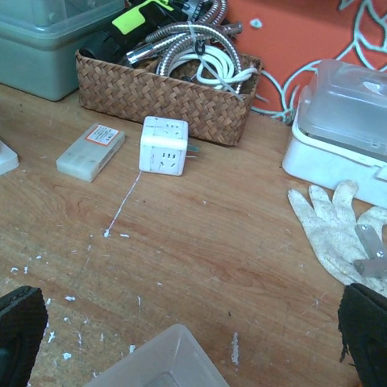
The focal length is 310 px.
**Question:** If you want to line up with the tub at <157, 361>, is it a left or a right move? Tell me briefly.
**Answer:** From what I can see, left.

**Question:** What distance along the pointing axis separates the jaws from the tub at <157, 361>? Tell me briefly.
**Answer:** About 6.7 cm.

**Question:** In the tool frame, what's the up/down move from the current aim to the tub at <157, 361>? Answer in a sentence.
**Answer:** Move 12.7 cm down.

